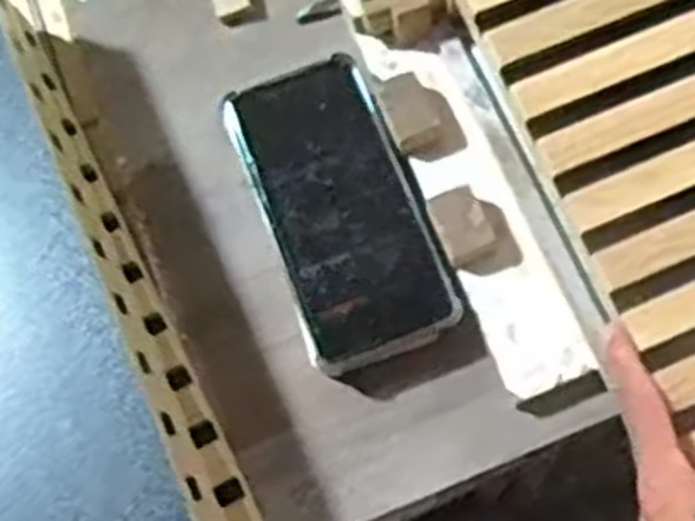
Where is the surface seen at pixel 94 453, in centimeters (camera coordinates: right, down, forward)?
(-10.9, 8.3, 45.8)

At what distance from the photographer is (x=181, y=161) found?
59.4 centimetres

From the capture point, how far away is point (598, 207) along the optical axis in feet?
1.655

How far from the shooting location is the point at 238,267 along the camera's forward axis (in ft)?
1.867

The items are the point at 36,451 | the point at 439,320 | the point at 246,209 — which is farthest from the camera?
the point at 246,209

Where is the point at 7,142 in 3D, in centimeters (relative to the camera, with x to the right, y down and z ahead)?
(-16.3, -5.7, 51.3)

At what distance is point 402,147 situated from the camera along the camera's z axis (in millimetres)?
560

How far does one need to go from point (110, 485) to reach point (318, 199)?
18.3 centimetres

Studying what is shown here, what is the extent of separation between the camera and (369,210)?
0.545 metres

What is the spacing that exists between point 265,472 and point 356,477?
46mm

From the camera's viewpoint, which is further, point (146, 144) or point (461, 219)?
point (146, 144)

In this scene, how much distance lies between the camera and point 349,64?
569 mm

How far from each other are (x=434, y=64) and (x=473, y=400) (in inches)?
7.45

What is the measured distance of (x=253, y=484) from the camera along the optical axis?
525 millimetres

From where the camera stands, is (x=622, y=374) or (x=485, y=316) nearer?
(x=622, y=374)

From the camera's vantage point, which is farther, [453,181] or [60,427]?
[453,181]

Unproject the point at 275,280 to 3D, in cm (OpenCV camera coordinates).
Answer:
(-3.8, 1.1, 56.2)

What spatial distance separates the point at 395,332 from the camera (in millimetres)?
522

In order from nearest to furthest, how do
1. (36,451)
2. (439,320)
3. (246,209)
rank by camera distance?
1. (36,451)
2. (439,320)
3. (246,209)

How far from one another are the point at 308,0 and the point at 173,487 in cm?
30.5

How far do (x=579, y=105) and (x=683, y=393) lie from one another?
6.06 inches

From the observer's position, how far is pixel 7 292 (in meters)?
0.489

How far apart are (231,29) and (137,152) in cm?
9.2
